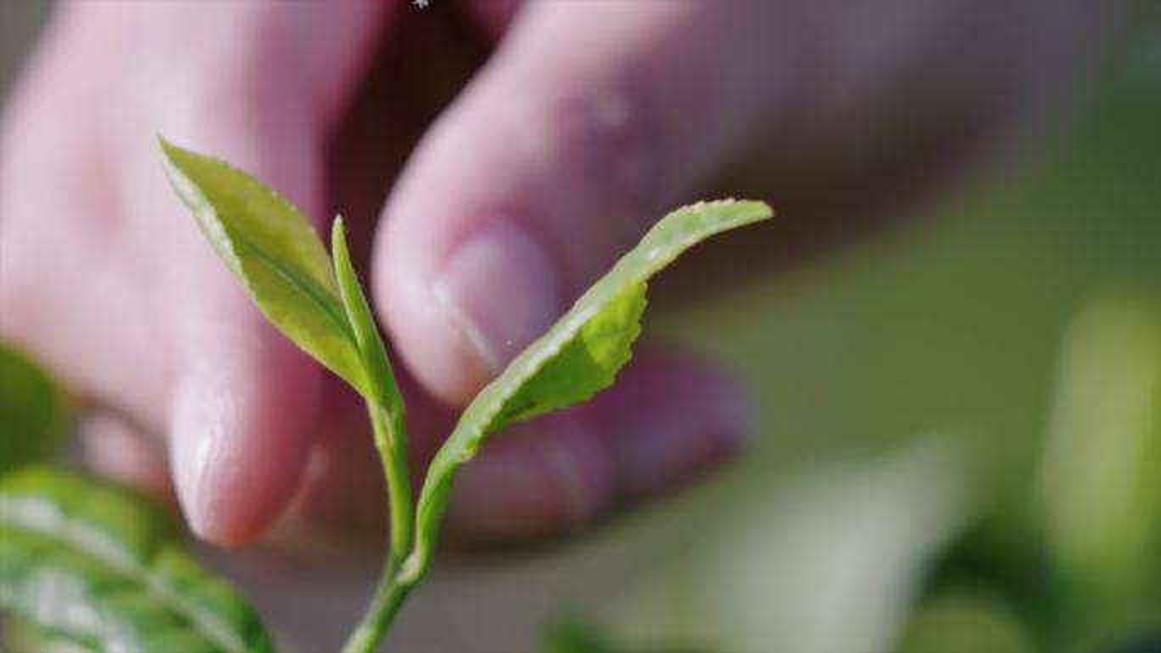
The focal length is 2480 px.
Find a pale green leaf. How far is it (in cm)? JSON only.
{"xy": [572, 350], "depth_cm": 18.8}
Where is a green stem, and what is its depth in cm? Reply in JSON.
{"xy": [394, 479], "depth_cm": 19.8}
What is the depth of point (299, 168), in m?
0.27
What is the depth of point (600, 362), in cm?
19.0
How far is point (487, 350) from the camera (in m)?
0.26
